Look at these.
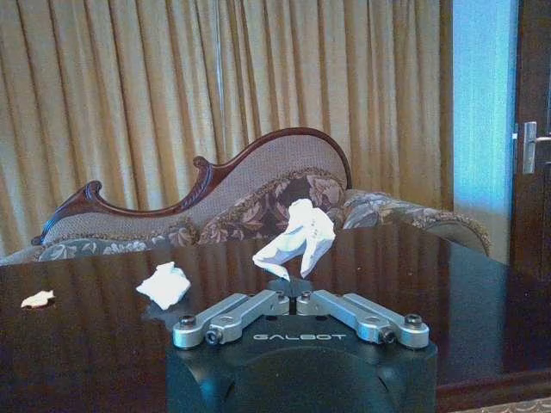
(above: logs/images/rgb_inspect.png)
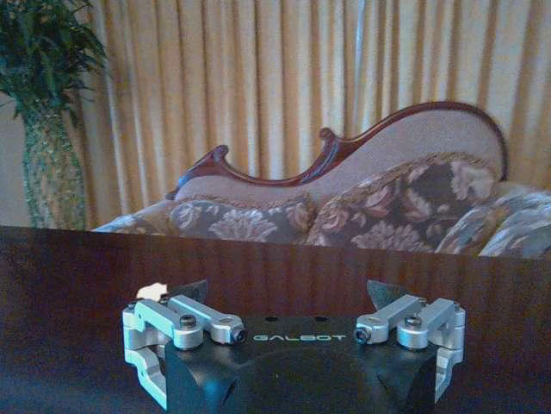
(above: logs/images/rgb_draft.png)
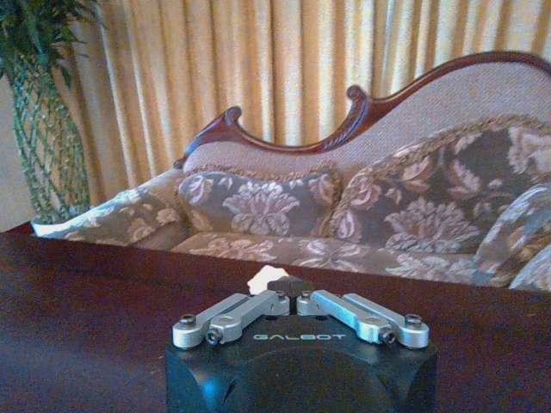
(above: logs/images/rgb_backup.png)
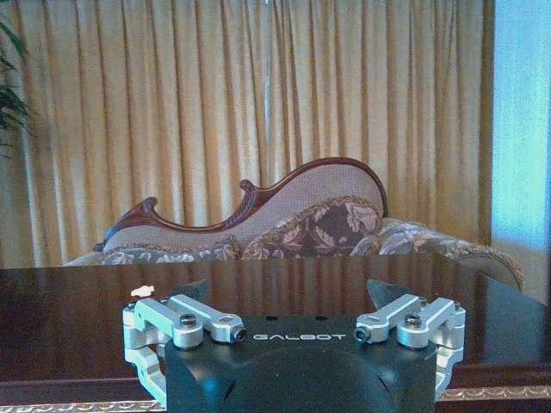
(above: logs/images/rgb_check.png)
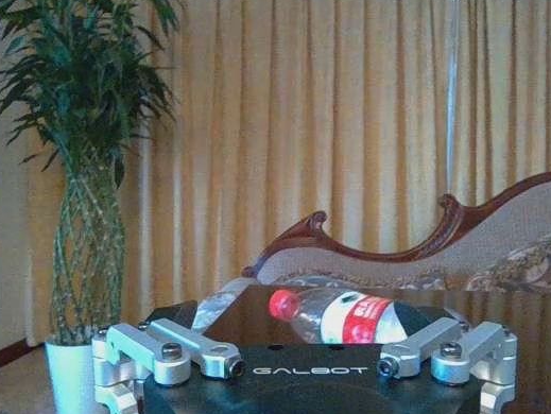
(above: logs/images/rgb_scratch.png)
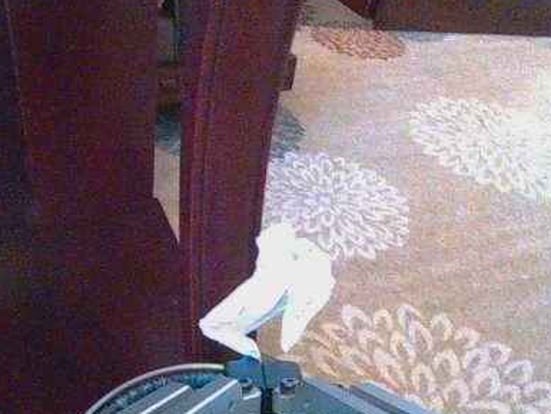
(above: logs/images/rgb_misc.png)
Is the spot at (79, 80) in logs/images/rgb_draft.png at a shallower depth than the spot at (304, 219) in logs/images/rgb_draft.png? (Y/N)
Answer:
N
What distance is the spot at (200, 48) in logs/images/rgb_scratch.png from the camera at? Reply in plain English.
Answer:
Maybe 2.4 m.
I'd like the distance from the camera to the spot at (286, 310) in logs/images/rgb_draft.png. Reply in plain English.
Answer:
0.4 m from the camera.
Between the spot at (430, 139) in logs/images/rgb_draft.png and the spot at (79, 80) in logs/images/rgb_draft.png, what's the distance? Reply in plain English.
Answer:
Roughly 2.0 m.
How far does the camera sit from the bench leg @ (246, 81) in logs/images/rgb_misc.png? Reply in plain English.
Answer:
It's roughly 0.4 m from the lens.
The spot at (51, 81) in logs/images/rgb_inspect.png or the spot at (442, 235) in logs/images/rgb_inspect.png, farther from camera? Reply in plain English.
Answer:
That's the spot at (51, 81) in logs/images/rgb_inspect.png.
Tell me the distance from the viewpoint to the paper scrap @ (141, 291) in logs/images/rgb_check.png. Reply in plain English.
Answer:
The paper scrap @ (141, 291) in logs/images/rgb_check.png sits about 0.6 m away.
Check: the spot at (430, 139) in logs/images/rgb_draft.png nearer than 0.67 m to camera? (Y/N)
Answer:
N
